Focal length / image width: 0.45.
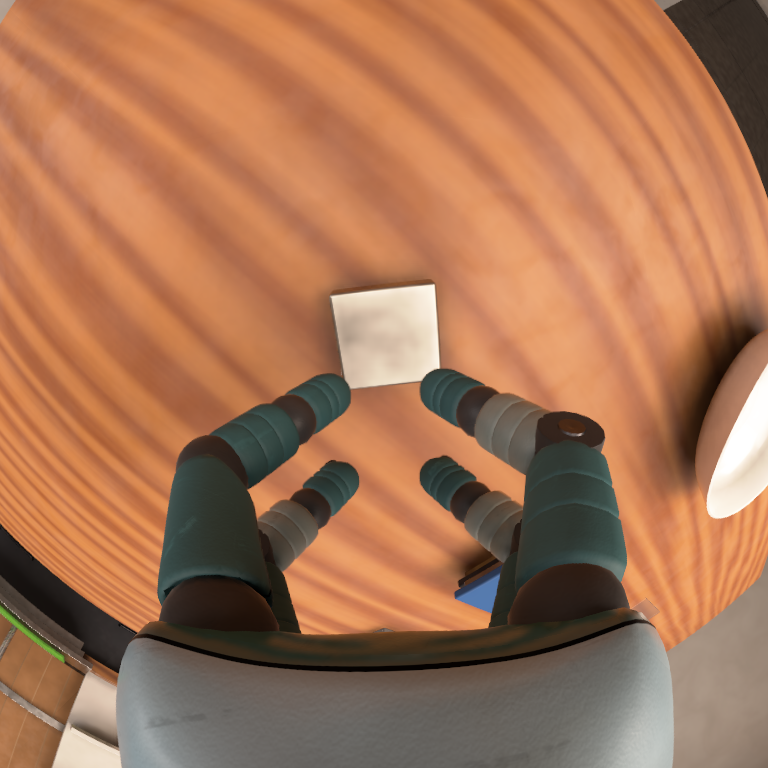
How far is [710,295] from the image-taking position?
0.159 metres

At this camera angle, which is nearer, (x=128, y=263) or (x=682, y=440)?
(x=128, y=263)

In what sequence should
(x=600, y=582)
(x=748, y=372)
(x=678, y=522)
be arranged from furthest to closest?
(x=678, y=522)
(x=748, y=372)
(x=600, y=582)

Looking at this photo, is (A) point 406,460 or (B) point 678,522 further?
(B) point 678,522

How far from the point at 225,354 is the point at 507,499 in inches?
6.16

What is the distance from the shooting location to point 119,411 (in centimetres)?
19.1

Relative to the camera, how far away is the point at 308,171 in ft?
0.453

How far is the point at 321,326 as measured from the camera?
17.1 cm

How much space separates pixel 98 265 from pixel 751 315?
475mm

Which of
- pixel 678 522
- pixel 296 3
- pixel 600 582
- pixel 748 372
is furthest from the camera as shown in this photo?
pixel 678 522

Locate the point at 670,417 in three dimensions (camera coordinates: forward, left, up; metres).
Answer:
(0.200, -0.220, -0.026)

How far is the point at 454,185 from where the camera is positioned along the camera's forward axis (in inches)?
5.58

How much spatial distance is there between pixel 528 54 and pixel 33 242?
0.327 meters

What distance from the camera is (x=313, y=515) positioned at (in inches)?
4.30

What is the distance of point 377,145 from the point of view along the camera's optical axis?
0.133 m

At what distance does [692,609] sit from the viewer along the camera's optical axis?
432 millimetres

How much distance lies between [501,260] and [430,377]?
0.282ft

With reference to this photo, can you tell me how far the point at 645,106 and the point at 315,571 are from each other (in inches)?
16.13

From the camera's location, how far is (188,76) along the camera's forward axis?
0.108m

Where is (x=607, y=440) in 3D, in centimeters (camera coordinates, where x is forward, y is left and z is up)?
(20.5, -15.7, -4.0)

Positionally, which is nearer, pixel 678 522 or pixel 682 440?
pixel 682 440

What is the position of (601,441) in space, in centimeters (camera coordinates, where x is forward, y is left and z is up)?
(6.7, -4.9, -1.3)

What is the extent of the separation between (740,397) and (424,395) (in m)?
0.223
